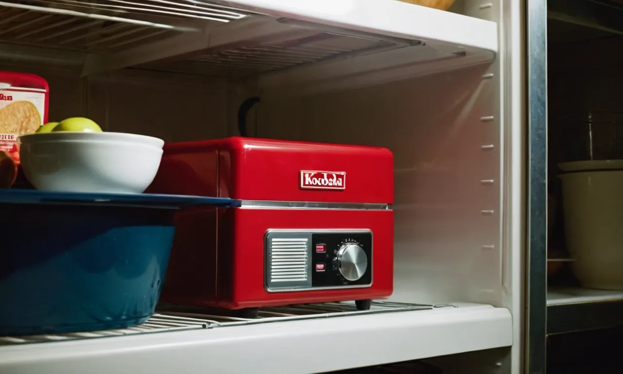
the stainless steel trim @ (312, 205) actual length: 0.7 ft.
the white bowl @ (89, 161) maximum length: 0.6 ft.
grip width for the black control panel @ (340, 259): 0.3 ft.
